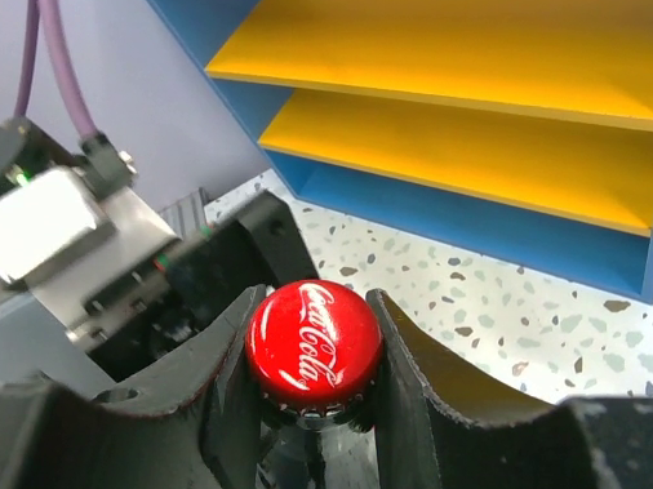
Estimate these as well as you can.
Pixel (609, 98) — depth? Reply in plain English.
Pixel (609, 98) sits about 35.5 centimetres away.

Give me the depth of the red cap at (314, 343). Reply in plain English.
It's roughly 9.7 centimetres from the lens.

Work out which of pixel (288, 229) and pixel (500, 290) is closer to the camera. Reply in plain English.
Pixel (288, 229).

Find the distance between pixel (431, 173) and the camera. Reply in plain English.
Around 55.9 centimetres.

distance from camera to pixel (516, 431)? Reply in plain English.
3.2 centimetres or so.

